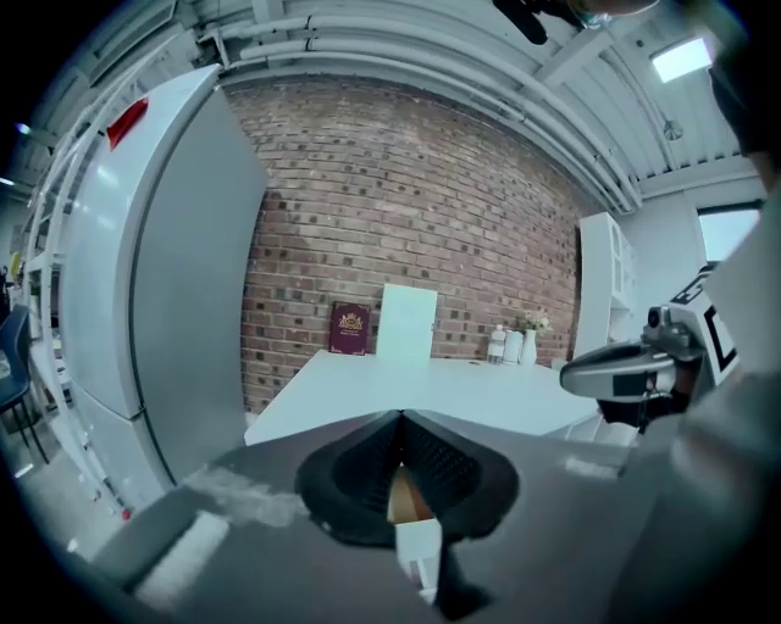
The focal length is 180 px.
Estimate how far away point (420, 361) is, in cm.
78.0
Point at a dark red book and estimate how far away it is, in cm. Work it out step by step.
Pixel: (348, 339)
Opposite edges: (330, 326), (368, 330)
Apparent size = sqrt((368 - 330)^2 + (330 - 326)^2) = 38 px
Actual size: about 15.5 cm
Distance = focal length * actual size / apparent size = 180 * 15.5 / 38 = 73.4 cm
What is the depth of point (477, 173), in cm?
85.4
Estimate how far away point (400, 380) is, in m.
0.543
